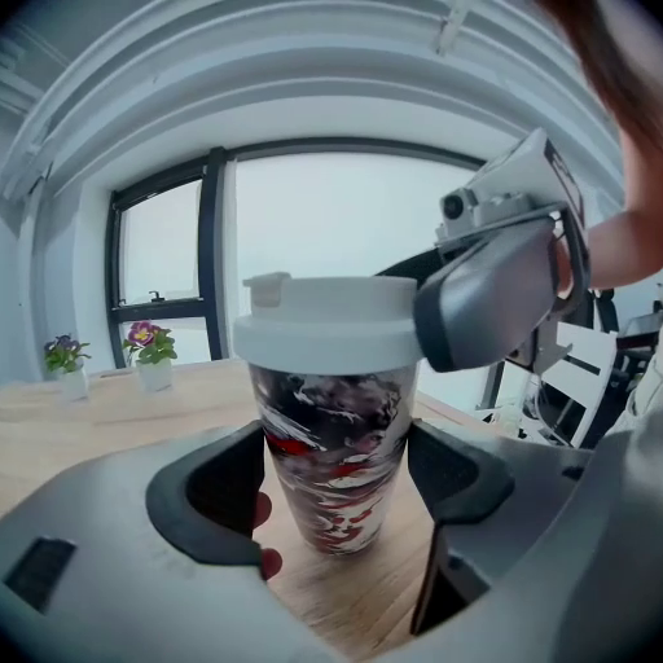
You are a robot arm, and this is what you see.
In reality, the white lid is 20 mm wide.
The range from the camera to the white lid is 41 mm.
